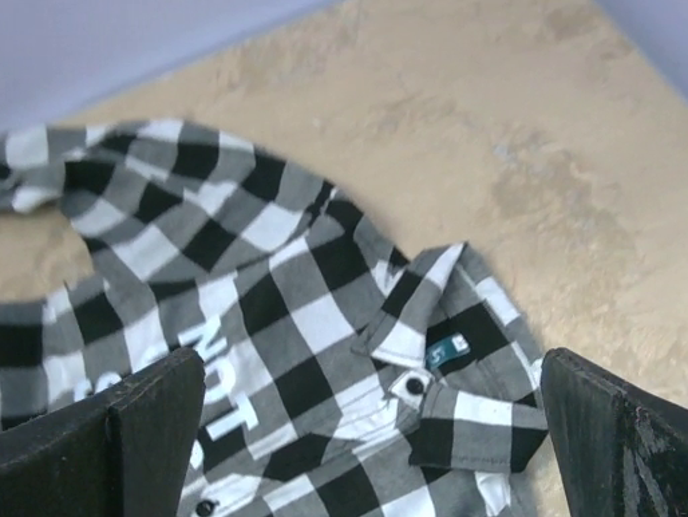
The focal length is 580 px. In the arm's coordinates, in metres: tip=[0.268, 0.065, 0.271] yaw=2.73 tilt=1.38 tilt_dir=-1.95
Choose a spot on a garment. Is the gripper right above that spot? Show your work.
Garment: pixel (356, 509)
Spot straight below the gripper: (445, 503)
Gap right in the image ~ -0.058 m
Gap up in the image ~ -0.002 m
Image right, in the arm's axes = (cos(yaw), sin(yaw)) = (cos(2.73), sin(2.73)) = (-0.916, 0.400)
Image up, in the arm's axes = (-sin(yaw), cos(yaw)) = (-0.400, -0.916)
Move = gap right * image right + gap up * image up = -0.058 * (-0.916, 0.400) + (-0.002) * (-0.400, -0.916) = (0.054, -0.021) m
Goal = tip + move = (0.268, 0.065) + (0.054, -0.021) = (0.322, 0.044) m
Length of the move = sqrt(0.054**2 + (-0.021)**2) = 0.058 m
Lined up (within 0.02 m)? 0.058 >= 0.02, so no
